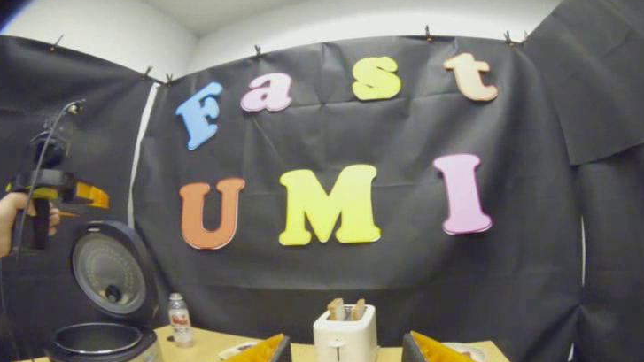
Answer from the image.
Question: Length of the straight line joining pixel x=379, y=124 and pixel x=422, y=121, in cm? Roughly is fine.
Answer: 17 centimetres

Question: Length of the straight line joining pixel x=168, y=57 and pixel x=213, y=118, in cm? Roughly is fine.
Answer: 124 centimetres

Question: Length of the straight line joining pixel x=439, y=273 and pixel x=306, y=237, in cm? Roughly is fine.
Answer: 48 centimetres

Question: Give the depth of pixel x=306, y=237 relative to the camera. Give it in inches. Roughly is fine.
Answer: 38 inches

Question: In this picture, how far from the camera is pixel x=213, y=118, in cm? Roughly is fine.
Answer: 126 centimetres

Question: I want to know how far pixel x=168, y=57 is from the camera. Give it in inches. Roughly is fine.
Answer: 73 inches

